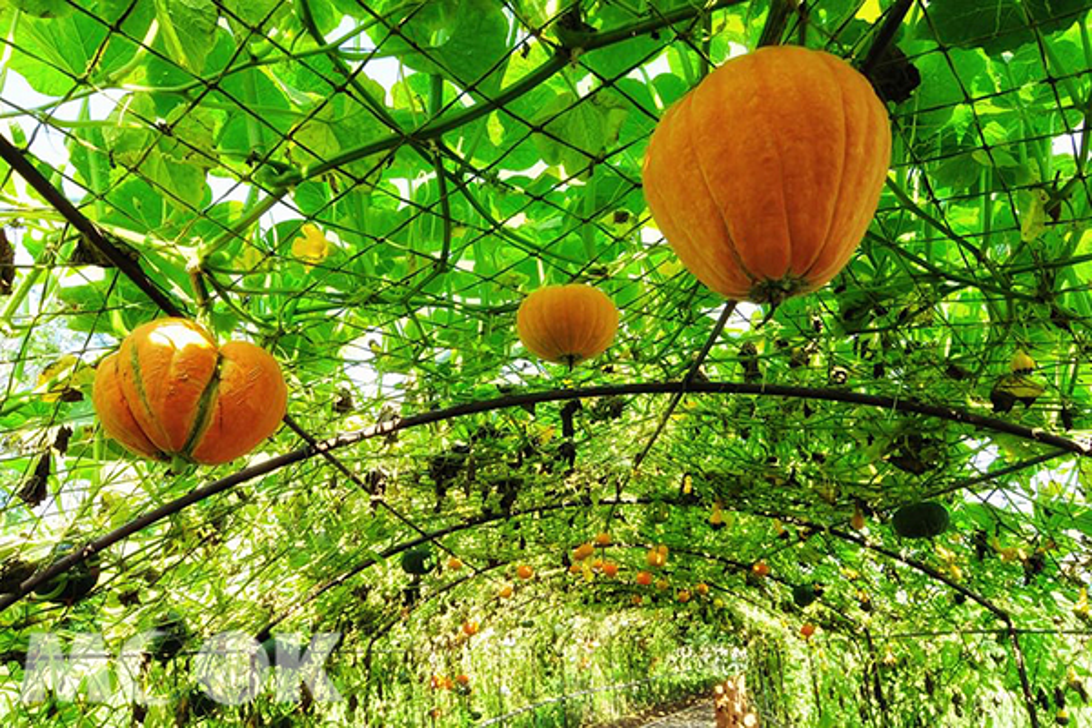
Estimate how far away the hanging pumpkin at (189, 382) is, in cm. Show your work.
Edge pixels: (91, 393), (288, 393)
Actual span ≈ 27.0 cm
Apparent span = 288 - 91 = 197 px
Focal length ≈ 680 px
Depth = focal length × actual span / apparent span = 680 × 27.0 / 197 = 93.2 cm
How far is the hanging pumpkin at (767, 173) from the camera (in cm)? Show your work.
Edge pixels: (767, 46), (767, 303)
Actual span ≈ 24.5 cm
Apparent span = 303 - 46 = 257 px
Depth = focal length × actual span / apparent span = 680 × 24.5 / 257 = 64.8 cm
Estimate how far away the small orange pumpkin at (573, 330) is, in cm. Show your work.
Edge pixels: (515, 323), (618, 323)
Actual span ≈ 22.6 cm
Apparent span = 618 - 515 = 103 px
Depth = focal length × actual span / apparent span = 680 × 22.6 / 103 = 149.2 cm
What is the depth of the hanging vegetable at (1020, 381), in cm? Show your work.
Edge pixels: (1030, 356), (995, 411)
Actual span ≈ 17.5 cm
Apparent span = √((1030 - 995)² + (411 - 356)²) = 65 px
Depth = focal length × actual span / apparent span = 680 × 17.5 / 65 = 183.1 cm
